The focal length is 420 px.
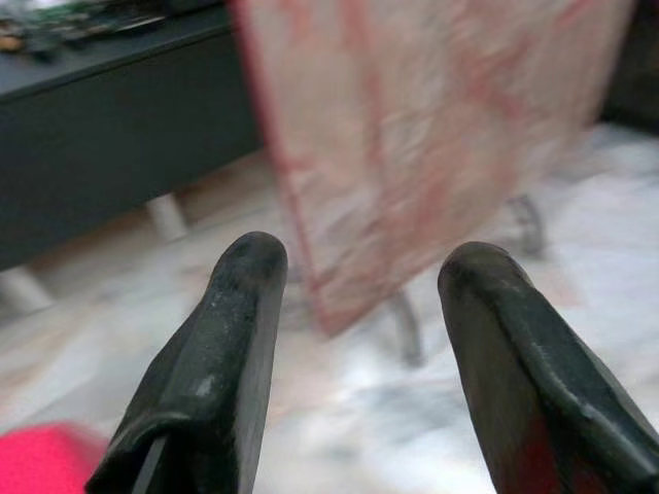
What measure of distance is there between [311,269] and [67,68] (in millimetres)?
682

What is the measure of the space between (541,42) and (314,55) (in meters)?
0.506

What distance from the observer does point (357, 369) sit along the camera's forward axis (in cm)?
92.5

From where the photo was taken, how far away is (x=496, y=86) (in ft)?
2.259

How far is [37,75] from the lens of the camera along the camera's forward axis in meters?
0.832

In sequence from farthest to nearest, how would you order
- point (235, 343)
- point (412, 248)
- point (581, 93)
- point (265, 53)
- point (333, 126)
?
point (581, 93) > point (412, 248) > point (333, 126) > point (265, 53) > point (235, 343)

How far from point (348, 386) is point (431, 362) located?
0.626 ft

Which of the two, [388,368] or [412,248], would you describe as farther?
[388,368]

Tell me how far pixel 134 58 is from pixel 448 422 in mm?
985

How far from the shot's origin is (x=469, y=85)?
0.629m

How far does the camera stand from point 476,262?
9.1cm

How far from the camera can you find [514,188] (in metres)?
0.913

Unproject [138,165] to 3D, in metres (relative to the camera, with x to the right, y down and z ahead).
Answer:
(-0.442, -0.181, 0.961)

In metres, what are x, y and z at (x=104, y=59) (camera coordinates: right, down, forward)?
(-0.463, -0.379, 0.855)

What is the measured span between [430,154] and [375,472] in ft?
1.944

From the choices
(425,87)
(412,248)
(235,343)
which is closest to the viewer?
(235,343)

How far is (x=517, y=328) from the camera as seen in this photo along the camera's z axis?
67 mm

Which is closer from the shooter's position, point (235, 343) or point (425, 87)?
point (235, 343)

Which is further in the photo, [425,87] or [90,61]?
[90,61]

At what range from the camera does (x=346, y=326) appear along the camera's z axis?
72.4 centimetres

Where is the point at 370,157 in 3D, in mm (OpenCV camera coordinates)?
(52, -115, 557)

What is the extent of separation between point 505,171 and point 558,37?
253mm

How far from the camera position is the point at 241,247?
0.095 metres
